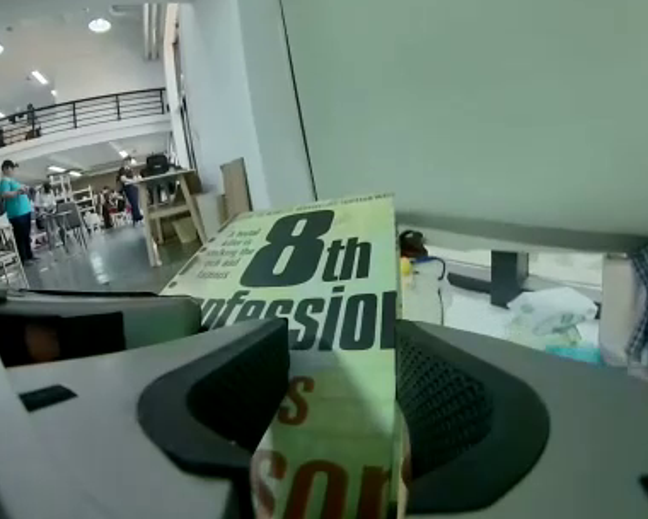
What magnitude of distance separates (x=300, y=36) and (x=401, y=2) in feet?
2.029

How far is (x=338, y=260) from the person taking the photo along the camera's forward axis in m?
0.155

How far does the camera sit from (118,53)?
180.91 inches

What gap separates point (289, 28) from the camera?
3.137 ft

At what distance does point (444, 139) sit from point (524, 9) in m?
0.385

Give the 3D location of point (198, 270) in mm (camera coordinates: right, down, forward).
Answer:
(-91, 11, 181)

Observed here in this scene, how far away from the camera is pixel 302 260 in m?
0.162

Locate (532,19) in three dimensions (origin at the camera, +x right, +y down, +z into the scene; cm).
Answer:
(44.6, -47.1, 28.9)

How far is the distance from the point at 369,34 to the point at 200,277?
913mm

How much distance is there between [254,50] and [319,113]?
0.488 metres

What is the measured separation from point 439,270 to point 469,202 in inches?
8.18

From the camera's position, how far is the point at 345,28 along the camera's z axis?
69.8 cm

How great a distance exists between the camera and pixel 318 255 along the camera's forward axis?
0.161 metres

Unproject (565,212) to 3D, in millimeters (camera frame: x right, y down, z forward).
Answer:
(533, -74, 434)

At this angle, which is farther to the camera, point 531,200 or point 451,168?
point 451,168

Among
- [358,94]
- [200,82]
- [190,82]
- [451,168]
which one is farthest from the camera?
[190,82]

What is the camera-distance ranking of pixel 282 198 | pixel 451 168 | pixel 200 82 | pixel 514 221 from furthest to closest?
pixel 200 82, pixel 282 198, pixel 451 168, pixel 514 221

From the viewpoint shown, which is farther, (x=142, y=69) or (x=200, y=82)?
(x=142, y=69)

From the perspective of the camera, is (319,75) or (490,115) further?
(319,75)

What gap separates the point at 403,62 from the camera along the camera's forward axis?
59.8 centimetres

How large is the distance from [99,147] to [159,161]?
17.006 feet

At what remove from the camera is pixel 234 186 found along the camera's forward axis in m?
1.718

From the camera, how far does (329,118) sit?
99.4cm
